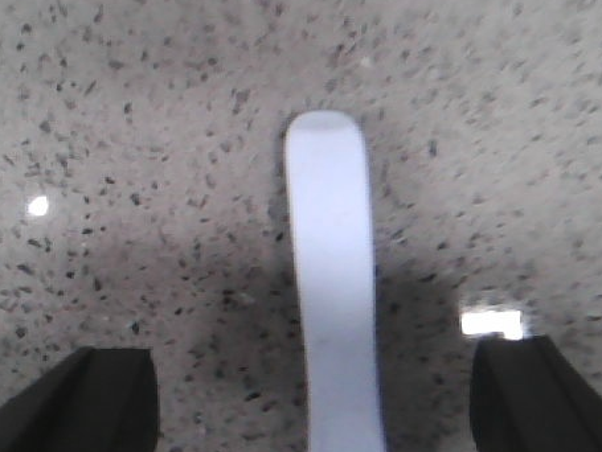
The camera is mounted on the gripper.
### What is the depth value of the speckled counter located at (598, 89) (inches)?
6.5 inches

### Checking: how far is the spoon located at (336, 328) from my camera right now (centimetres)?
14.3 centimetres

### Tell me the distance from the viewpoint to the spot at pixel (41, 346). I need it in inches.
6.2 inches

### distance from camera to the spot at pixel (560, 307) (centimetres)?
16.0 centimetres

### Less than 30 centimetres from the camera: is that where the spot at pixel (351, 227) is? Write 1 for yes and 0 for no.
1

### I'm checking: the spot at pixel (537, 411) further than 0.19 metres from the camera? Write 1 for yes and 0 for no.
0

